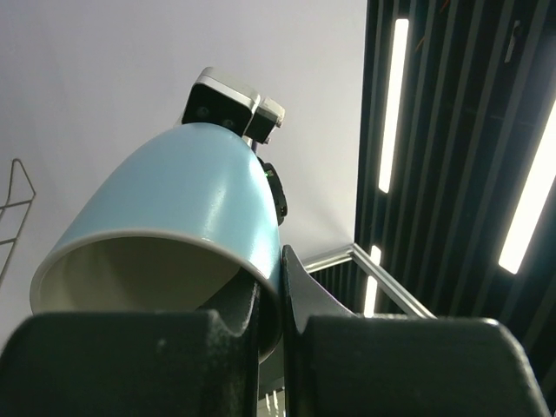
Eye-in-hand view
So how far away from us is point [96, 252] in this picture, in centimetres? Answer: about 13.2 centimetres
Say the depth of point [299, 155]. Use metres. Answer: about 0.814 metres
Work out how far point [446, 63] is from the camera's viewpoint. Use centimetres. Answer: about 230.2 centimetres
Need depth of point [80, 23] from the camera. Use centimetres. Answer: about 53.4 centimetres
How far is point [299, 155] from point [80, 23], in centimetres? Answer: about 48.7 centimetres
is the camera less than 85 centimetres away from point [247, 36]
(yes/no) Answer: yes
